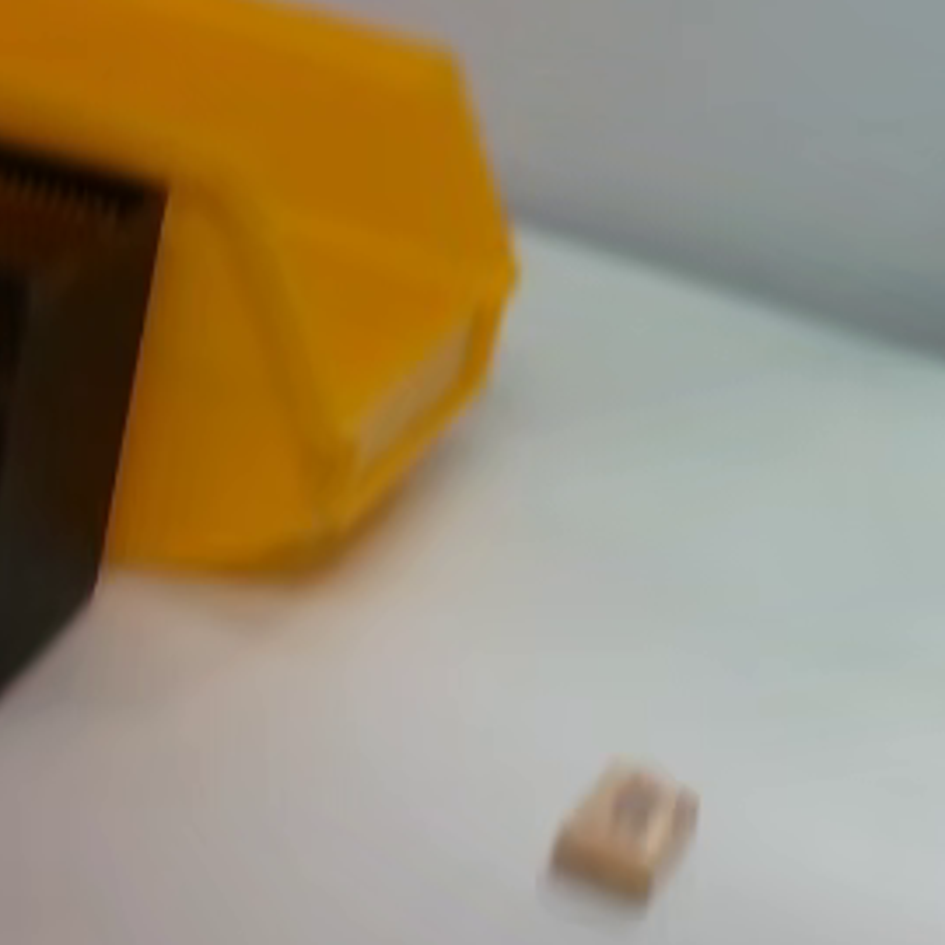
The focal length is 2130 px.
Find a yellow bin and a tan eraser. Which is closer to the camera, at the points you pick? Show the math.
Yellow bin: at (334, 243), depth ~ 60.7 cm
Tan eraser: at (631, 827), depth ~ 44.9 cm
Compare the depths: 44.9 < 60.7
Answer: tan eraser
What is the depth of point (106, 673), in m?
0.479
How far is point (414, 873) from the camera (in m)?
0.438
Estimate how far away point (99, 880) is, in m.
0.412
